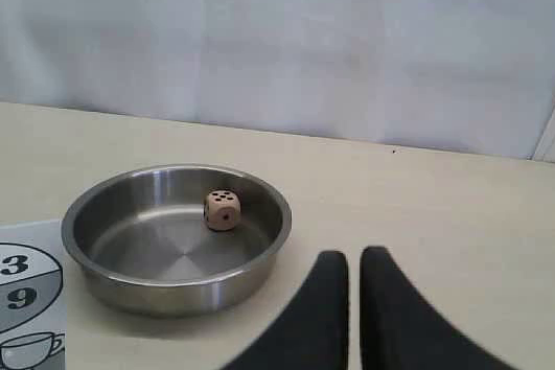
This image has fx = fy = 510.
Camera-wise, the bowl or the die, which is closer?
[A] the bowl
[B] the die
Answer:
[A]
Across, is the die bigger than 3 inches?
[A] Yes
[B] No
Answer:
[B]
